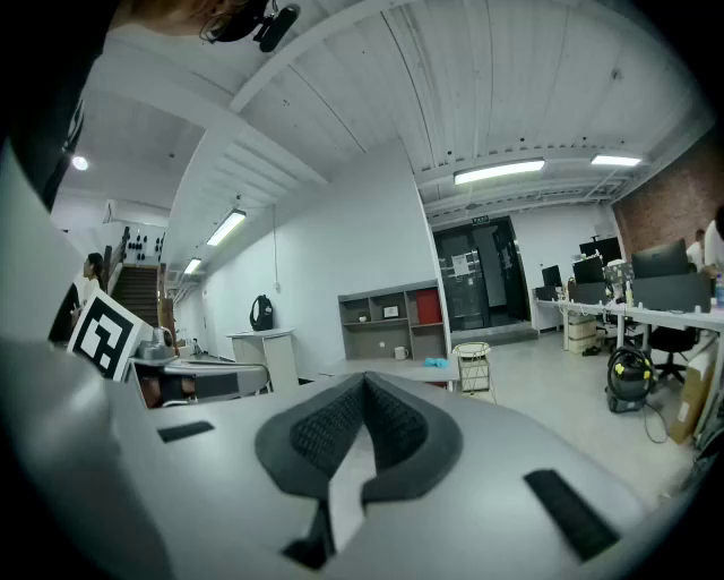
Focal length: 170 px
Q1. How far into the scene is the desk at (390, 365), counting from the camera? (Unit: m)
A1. 1.25 metres.

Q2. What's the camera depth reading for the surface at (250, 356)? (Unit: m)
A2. 1.73 metres.

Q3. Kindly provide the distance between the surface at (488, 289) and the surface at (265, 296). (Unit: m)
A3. 4.57 metres.

